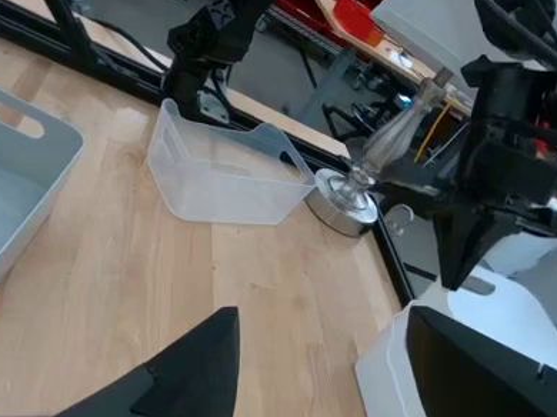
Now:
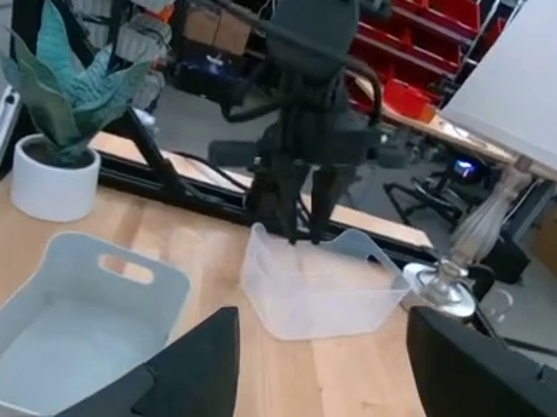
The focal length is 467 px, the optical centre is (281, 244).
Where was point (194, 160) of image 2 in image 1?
[115, 32]
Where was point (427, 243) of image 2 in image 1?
[346, 154]
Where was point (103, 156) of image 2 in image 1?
[3, 2]
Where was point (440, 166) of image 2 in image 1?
[381, 97]
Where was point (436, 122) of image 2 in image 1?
[382, 47]
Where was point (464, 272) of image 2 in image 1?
[372, 181]
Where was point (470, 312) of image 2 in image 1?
[372, 220]
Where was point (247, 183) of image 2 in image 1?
[168, 63]
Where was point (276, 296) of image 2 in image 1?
[178, 173]
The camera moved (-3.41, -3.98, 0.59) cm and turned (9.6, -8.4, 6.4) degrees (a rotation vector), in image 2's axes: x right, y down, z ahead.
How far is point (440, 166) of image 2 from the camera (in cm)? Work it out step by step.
Same point in image 1: (381, 97)
Lens distortion: small
Corrected for the turn = (381, 97) rotated by (-9.6, 8.4, -6.4) degrees = (437, 161)
Parallax in y = 161 - 166 = -5 px, too small to triangulate
Depth ≈ 377.8 cm
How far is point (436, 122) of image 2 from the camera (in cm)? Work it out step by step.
Same point in image 1: (382, 47)
Lens distortion: small
Corrected for the turn = (382, 47) rotated by (-9.6, 8.4, -6.4) degrees = (430, 115)
Parallax in y = 115 - 122 = -7 px, too small to triangulate
Depth ≈ 254.0 cm
